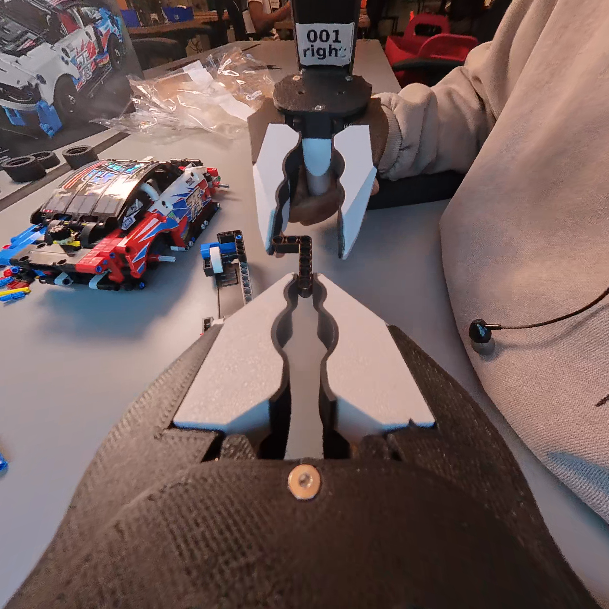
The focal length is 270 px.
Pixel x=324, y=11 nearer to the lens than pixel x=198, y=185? yes
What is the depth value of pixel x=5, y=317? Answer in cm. 23cm
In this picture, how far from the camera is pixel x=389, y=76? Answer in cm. 70cm
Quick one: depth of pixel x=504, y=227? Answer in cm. 20cm
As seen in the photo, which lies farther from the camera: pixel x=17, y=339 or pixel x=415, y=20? pixel x=415, y=20
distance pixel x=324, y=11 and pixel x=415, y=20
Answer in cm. 142cm
